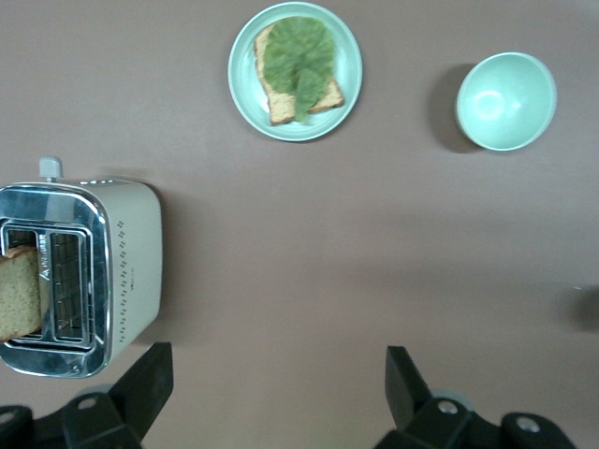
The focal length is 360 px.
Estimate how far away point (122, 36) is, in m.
0.559
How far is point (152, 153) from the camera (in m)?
0.590
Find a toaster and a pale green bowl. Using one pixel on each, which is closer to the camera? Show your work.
Toaster: pixel (80, 270), depth ≈ 44.6 cm
Pale green bowl: pixel (505, 101), depth ≈ 54.9 cm
Depths: 44.6 < 54.9
Closer: toaster
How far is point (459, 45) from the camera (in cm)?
55.0
